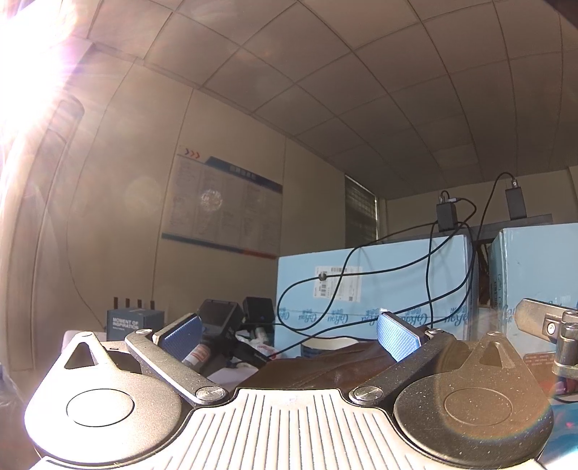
What's the camera's distance to the blue box near (133,321)? Use meters. Just the number.
=> 0.56
How much distance separates the camera from the surface at (177,225)? Use meters. Just the number.
=> 1.87
If you measured from the camera, would the surface at (241,30) or the surface at (194,172) be closer?
=> surface at (241,30)
how far is the blue box near (133,321) from the surface at (177,225) in real life
Use meters. Just the number.
=> 1.44
Less than 0.2 metres from the camera: is that where the surface at (363,262) is? Reply YES or NO.
=> NO
